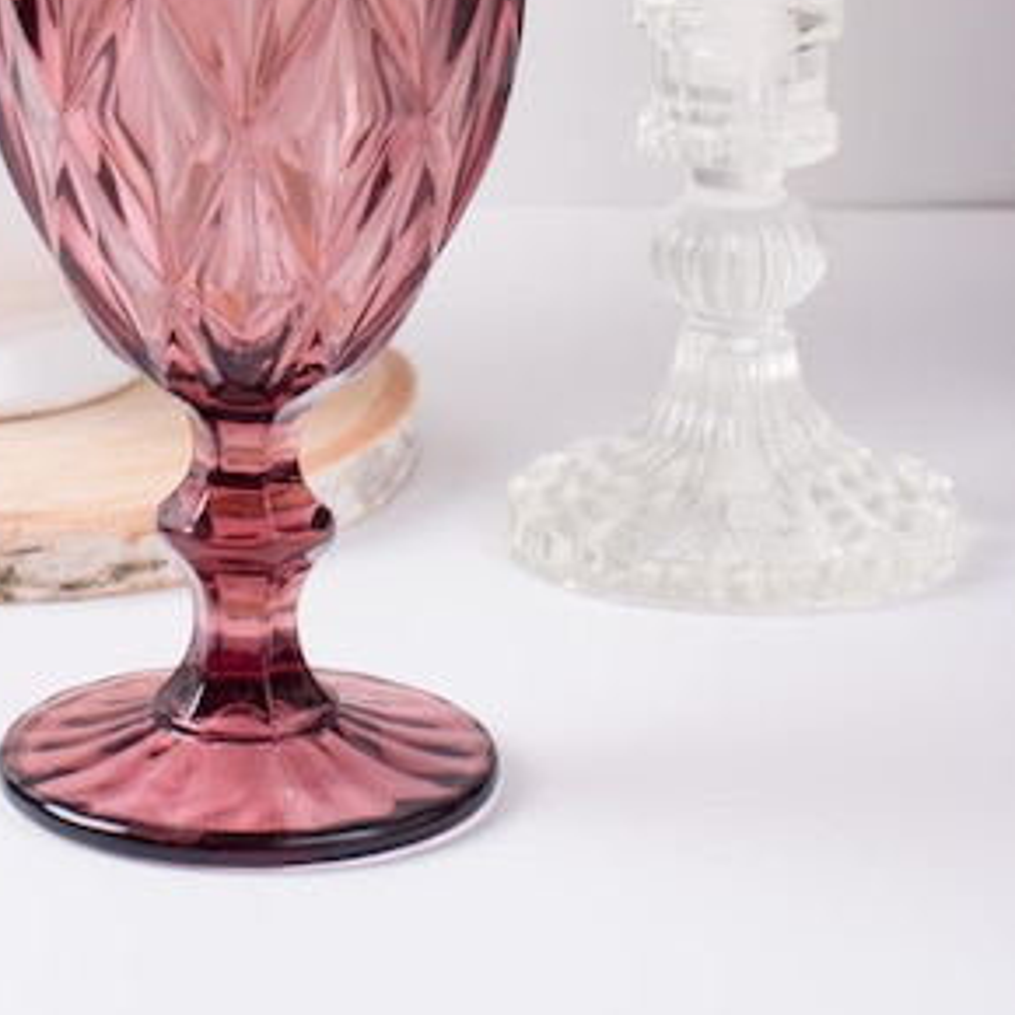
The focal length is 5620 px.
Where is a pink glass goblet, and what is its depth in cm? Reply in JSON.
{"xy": [246, 232], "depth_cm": 87.0}
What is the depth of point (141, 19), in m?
0.868
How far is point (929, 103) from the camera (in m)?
1.304
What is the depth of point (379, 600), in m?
0.997
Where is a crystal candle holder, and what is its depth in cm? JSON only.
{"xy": [740, 358], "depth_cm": 102.8}
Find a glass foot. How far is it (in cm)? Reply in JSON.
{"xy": [250, 778], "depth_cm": 88.8}
